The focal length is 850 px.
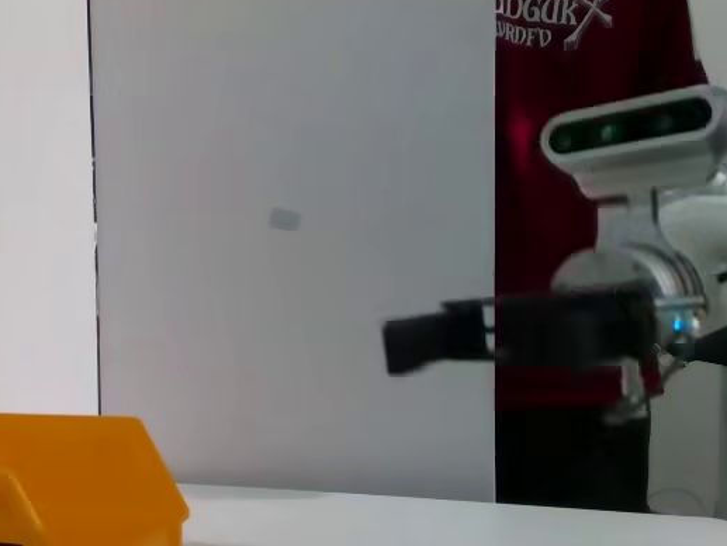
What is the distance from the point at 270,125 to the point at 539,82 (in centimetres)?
29.3

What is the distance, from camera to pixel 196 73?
2.781 ft

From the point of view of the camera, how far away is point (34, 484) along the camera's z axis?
549 mm

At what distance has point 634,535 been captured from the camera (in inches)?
27.09

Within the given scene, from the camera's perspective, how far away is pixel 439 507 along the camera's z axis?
2.494 feet

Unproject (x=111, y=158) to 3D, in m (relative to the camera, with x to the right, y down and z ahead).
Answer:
(-0.252, -0.115, 0.859)

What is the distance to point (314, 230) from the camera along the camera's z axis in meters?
0.84

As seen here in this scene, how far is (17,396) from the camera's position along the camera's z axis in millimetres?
728

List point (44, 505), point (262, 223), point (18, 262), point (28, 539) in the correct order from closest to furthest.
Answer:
point (28, 539) → point (44, 505) → point (18, 262) → point (262, 223)

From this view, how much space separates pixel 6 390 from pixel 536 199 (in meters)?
0.56

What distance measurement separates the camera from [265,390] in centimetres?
84.4

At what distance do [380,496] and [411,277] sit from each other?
214 millimetres

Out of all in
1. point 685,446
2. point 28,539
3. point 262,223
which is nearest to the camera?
point 28,539

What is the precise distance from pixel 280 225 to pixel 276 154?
0.230 ft

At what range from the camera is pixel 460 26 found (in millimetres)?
817

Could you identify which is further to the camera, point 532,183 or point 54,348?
point 532,183

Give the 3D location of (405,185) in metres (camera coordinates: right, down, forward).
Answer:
(0.040, -0.084, 0.824)

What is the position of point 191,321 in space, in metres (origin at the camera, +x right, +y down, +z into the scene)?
(-0.172, 0.049, 0.853)

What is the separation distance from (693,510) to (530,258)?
134.4cm

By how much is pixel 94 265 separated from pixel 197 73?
0.22 m

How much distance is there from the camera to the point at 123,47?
85.5 cm

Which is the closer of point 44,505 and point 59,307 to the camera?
point 44,505
